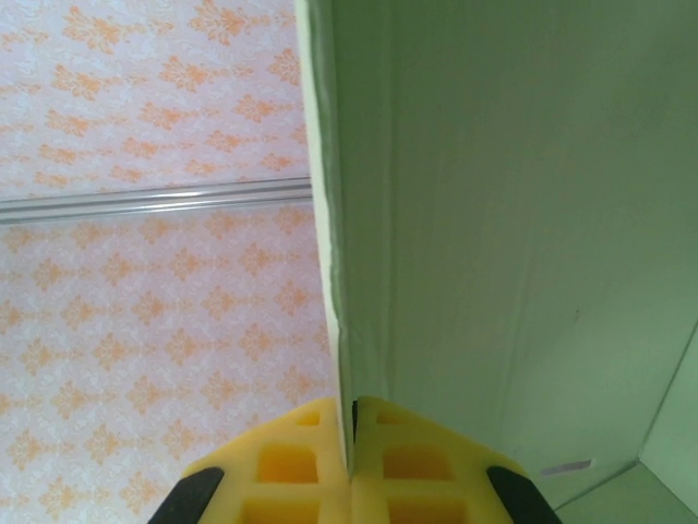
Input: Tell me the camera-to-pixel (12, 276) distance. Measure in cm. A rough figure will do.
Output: 74cm from the camera.
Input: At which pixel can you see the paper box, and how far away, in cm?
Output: (491, 218), 10cm
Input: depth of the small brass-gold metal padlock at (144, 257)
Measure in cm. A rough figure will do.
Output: I don't see a small brass-gold metal padlock.
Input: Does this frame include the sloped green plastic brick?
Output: nope
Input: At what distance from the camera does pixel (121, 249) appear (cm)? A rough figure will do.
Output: About 75cm.
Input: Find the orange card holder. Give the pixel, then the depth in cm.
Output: I'd need a view that shows the orange card holder, and this one doesn't.
